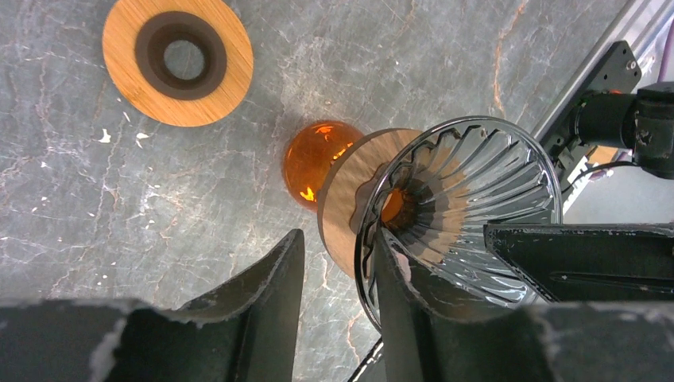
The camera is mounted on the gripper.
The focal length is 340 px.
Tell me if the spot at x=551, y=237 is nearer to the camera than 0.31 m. Yes.
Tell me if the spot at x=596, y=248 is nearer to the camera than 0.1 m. No.
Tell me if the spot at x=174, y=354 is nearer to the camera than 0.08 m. Yes.
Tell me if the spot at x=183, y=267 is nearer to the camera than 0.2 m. No.
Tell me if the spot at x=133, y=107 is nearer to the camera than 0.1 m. No.
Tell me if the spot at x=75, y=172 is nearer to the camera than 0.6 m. Yes.
